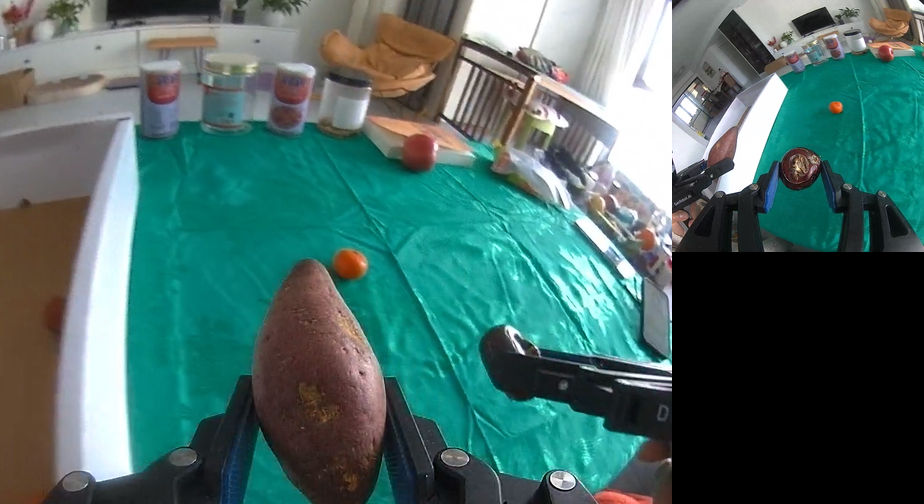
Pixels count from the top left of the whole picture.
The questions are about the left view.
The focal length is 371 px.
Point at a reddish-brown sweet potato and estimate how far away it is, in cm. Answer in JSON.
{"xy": [318, 393], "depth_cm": 9.0}
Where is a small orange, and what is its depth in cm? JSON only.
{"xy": [351, 262], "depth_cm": 36.6}
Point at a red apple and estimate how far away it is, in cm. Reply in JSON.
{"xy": [420, 151], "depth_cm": 56.1}
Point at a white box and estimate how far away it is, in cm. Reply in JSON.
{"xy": [93, 315], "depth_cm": 18.2}
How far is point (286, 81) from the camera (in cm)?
52.4
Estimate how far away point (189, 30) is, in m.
2.070
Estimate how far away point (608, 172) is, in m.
0.976
